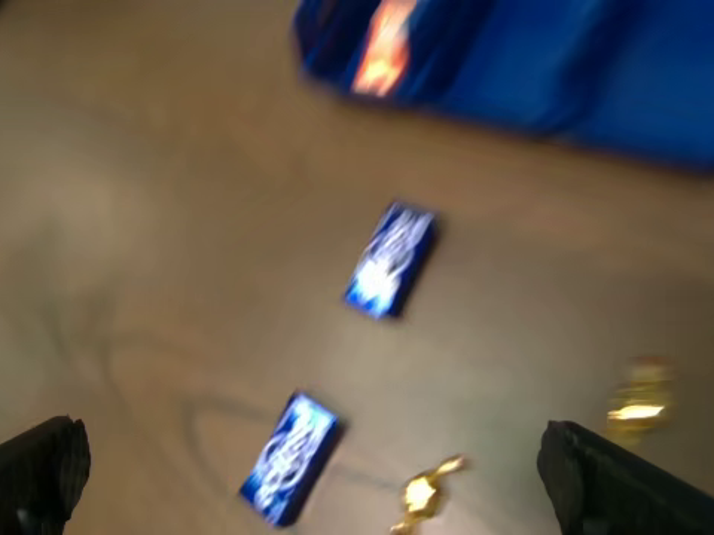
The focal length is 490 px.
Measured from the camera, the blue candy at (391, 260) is 329 millimetres away.
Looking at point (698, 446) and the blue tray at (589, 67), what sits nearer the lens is point (698, 446).
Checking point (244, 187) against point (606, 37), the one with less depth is point (606, 37).
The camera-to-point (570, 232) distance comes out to 321 millimetres.
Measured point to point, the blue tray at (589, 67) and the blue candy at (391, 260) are 174 millimetres apart.
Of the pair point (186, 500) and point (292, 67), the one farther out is point (292, 67).
